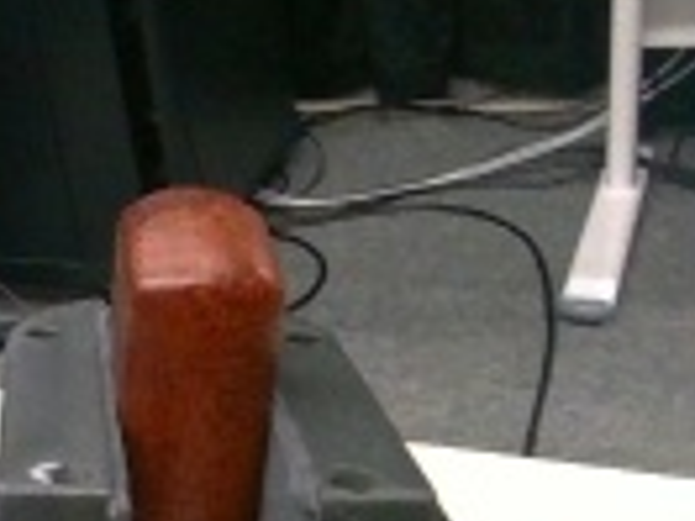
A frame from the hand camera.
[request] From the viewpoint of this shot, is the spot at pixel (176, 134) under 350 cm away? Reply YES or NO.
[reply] YES
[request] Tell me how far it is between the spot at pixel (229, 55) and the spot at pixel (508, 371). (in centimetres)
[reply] 61.7
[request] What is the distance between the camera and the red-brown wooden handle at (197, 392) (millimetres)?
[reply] 84
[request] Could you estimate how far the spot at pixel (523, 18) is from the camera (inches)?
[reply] 87.8
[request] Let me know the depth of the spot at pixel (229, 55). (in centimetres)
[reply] 176.1
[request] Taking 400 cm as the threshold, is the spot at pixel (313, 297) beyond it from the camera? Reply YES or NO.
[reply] NO
